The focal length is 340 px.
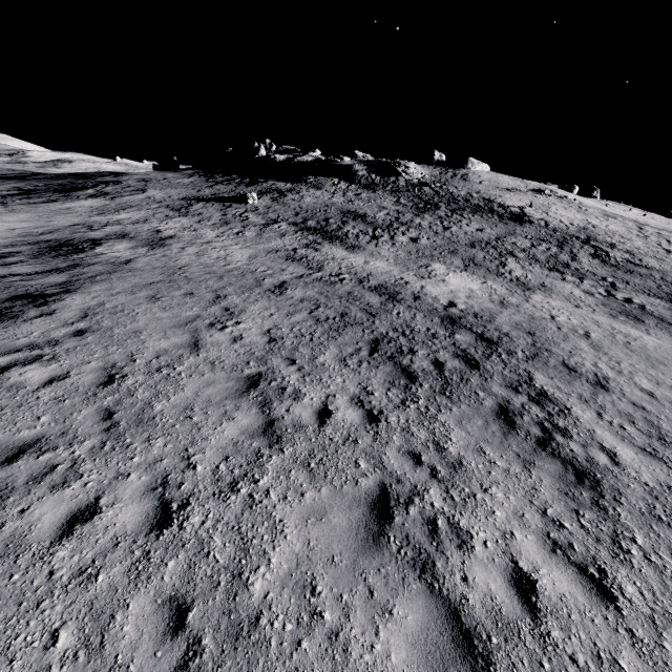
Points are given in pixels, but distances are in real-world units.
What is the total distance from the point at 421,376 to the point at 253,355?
14.8 feet

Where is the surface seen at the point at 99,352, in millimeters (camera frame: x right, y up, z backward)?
(-5907, -406, -8383)

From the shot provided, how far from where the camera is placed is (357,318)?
1202cm

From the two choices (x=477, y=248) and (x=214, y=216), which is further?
(x=214, y=216)

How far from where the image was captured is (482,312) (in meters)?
14.0

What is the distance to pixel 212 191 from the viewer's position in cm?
4022

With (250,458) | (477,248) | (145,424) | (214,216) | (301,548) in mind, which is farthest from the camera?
(214,216)

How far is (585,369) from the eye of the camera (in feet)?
33.4

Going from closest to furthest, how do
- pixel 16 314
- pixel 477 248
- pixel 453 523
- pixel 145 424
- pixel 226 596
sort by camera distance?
pixel 226 596 < pixel 453 523 < pixel 145 424 < pixel 16 314 < pixel 477 248

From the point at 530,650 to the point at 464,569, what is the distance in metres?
0.92

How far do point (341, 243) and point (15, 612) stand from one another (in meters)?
23.3

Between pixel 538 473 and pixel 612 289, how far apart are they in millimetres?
19137

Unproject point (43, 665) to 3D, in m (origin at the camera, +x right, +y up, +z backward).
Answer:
(-2.71, -3.05, -3.12)

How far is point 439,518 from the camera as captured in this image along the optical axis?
5012 millimetres

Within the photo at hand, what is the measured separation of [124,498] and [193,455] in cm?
110

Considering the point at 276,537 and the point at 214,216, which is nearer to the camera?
the point at 276,537

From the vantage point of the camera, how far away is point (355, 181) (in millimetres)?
48906

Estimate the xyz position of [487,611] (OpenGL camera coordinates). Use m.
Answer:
(1.77, -3.22, -3.92)

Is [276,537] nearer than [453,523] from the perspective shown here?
Yes

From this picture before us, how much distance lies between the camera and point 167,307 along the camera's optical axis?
445 inches

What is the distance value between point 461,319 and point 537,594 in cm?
984

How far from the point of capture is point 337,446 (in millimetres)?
6211

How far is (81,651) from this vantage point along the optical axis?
3.24 m
